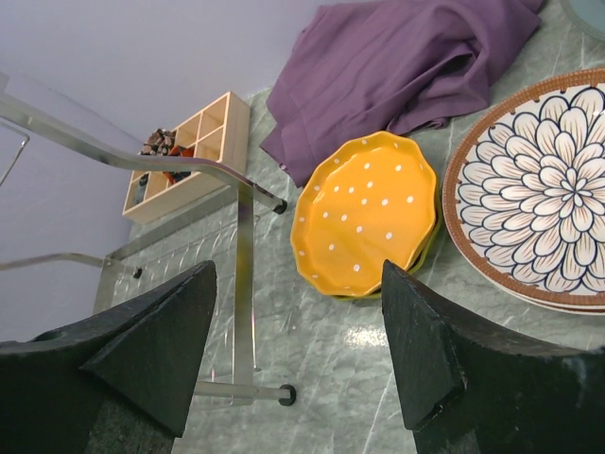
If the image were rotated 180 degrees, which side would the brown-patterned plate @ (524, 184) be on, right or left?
left

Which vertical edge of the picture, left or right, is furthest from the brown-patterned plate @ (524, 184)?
left

